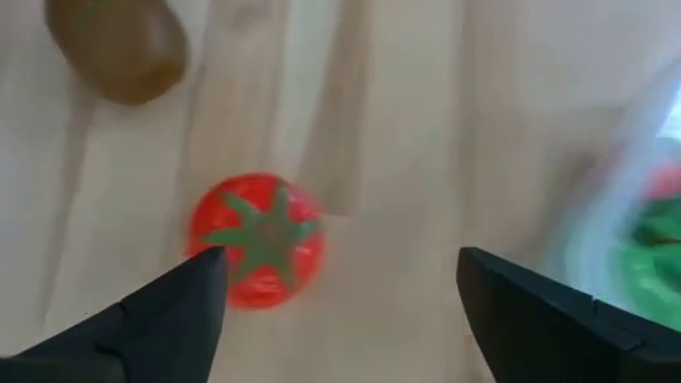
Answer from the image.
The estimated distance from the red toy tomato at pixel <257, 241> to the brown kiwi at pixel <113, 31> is 0.110 metres.
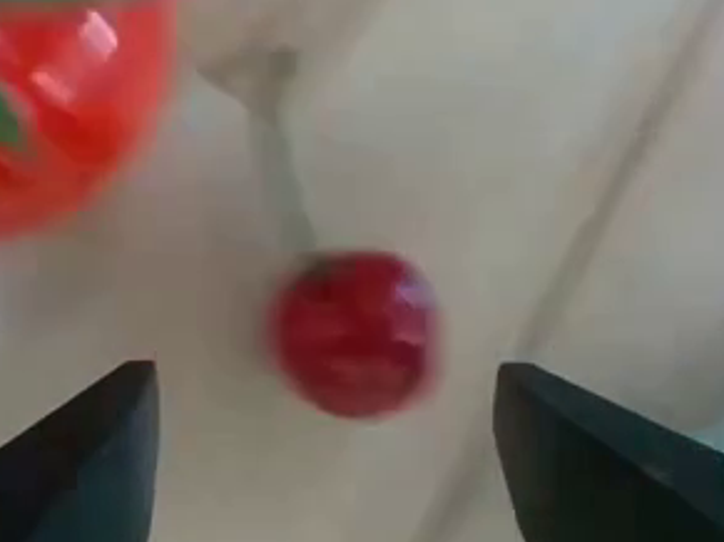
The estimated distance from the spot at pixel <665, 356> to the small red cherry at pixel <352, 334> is 0.068 metres.
